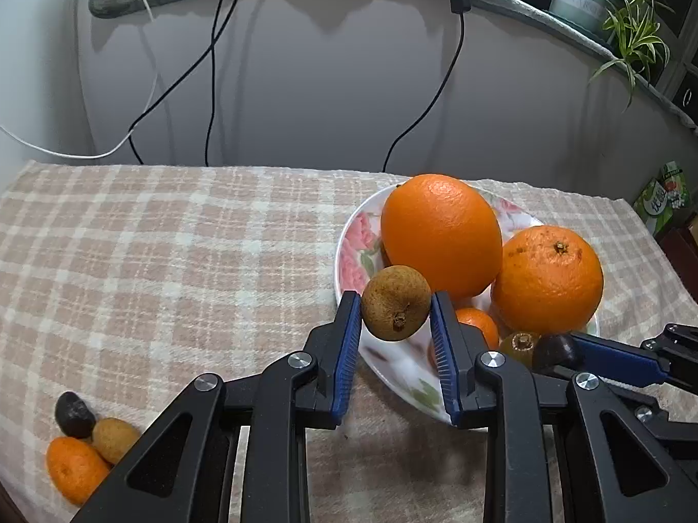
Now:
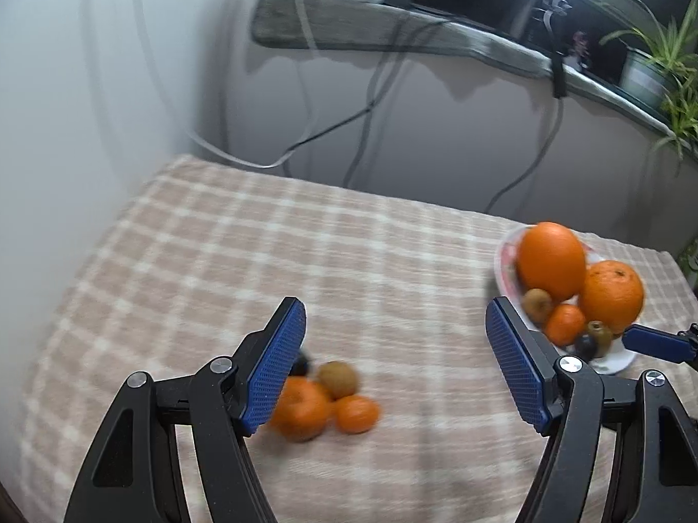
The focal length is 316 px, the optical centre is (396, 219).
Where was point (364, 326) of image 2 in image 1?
[153, 363]
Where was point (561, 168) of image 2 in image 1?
[476, 104]
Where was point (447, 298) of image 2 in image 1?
[273, 310]
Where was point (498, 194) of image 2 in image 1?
[394, 143]
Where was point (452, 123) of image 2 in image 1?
[324, 62]
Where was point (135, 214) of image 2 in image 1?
out of view
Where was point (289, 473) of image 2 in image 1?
out of view
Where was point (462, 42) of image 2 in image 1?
out of view
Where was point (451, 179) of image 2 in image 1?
[335, 133]
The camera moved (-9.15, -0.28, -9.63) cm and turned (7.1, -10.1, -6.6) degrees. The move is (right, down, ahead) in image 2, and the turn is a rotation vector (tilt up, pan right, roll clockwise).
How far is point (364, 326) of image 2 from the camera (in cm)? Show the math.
In image 1: (153, 363)
Lens distortion: too large to triangulate
Depth by eye ≈ 22.4 cm
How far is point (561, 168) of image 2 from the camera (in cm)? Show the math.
In image 1: (476, 104)
Lens distortion: too large to triangulate
Depth by eye ≈ 50.9 cm
